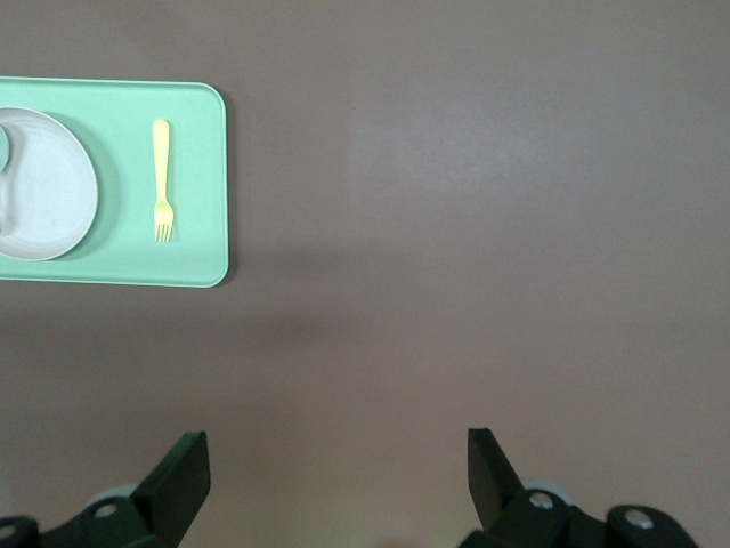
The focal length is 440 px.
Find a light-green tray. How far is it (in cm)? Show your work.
Location: (110, 114)
Opposite edges: (110, 282), (116, 81)
Apparent span = sqrt((116 - 110)**2 + (282 - 81)**2) = 201 px
Physical span ~ 26.6 cm
Distance from the camera = focal length * physical span / apparent span = 440 * 26.6 / 201 = 58.2 cm
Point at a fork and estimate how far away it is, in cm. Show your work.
Location: (161, 128)
Opposite edges: (161, 119), (164, 241)
Apparent span = sqrt((164 - 161)**2 + (241 - 119)**2) = 122 px
Physical span ~ 16.0 cm
Distance from the camera = focal length * physical span / apparent span = 440 * 16.0 / 122 = 57.7 cm
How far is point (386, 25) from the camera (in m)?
0.544
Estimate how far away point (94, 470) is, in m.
0.666
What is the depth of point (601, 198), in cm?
57.0
